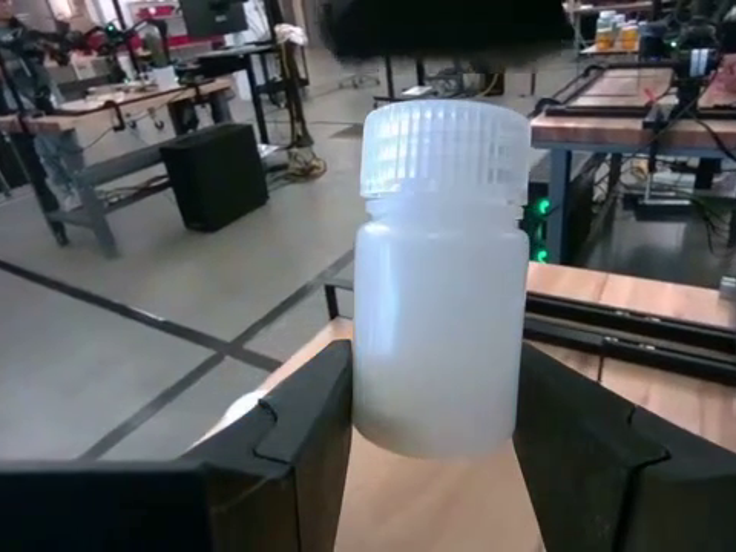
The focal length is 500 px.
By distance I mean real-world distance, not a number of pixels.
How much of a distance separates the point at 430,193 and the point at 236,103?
5.144 m

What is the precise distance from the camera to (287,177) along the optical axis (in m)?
4.091

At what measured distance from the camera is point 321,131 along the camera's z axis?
520.4 cm

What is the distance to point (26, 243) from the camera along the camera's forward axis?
11.538 ft

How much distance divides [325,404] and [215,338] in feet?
7.346

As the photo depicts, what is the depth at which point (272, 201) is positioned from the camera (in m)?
3.627

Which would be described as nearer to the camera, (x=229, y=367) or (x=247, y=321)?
(x=229, y=367)

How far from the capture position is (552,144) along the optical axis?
144.3 cm

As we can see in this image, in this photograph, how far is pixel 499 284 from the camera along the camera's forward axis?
8.9 cm

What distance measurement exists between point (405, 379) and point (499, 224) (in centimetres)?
3.3

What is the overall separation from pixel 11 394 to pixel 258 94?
3.224 metres

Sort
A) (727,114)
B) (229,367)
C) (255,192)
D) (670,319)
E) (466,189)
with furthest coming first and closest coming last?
(255,192) > (229,367) > (727,114) > (670,319) > (466,189)

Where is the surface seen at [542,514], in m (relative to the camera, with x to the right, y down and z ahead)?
(0.031, 0.043, 0.087)

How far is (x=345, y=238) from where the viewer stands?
9.678 feet

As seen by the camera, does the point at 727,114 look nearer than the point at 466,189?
No

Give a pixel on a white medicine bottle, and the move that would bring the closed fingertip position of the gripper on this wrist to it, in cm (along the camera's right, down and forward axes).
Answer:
(439,284), offset (-0.3, -1.8, -2.1)

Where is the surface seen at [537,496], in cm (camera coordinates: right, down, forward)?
(3.1, 4.0, 8.8)

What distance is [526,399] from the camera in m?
0.092
